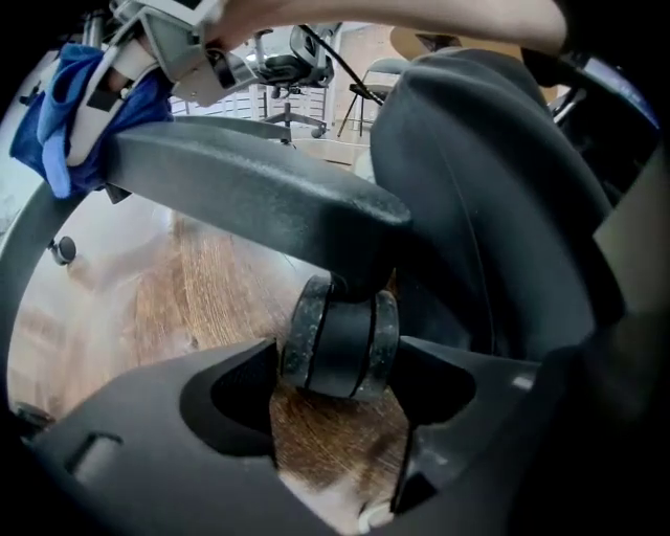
What is the distance between the camera and the caster at pixel (x=336, y=333)?

81 millimetres

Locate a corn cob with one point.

can't see any corn cob

